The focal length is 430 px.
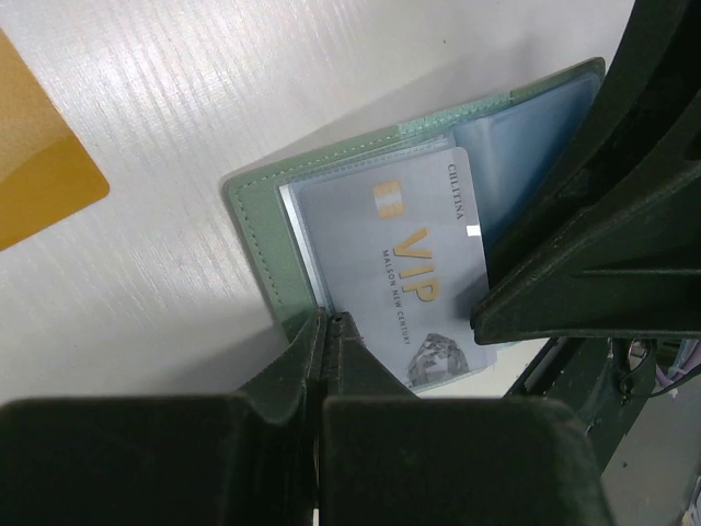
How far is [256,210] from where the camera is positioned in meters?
0.133

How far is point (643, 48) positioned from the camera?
0.130 metres

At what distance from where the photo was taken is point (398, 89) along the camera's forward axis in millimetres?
165

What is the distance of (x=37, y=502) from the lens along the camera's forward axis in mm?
29

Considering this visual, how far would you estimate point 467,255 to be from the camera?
143mm

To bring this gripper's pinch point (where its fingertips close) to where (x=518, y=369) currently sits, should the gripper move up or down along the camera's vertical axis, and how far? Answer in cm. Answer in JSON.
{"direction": "down", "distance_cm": 3.9}

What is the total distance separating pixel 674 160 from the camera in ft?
0.373

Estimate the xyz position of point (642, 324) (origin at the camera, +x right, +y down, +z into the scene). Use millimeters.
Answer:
(95, 19, 140)

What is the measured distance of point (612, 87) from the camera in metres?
0.137

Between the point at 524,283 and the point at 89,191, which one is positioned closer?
the point at 89,191

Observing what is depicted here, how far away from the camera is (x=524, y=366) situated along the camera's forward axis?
24.7 cm

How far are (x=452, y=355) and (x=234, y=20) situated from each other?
13.0 cm

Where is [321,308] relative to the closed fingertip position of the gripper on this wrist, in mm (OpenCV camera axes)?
(-4, -5, -5)

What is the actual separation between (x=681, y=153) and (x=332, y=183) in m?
0.096

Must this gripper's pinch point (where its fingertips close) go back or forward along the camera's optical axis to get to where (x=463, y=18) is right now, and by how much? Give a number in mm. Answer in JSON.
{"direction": "forward", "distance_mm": 33}

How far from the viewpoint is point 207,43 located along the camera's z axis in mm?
121

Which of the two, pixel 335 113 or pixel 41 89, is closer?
pixel 41 89

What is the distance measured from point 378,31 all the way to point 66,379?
150 millimetres

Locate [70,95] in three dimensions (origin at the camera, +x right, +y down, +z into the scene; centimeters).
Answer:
(-6.9, -4.2, 10.3)

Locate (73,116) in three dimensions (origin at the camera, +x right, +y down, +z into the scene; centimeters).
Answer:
(-6.8, -3.7, 10.4)

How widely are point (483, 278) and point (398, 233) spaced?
0.034 metres

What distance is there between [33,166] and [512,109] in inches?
5.35

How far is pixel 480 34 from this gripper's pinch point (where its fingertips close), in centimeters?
14.4

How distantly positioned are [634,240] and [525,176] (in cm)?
4.0
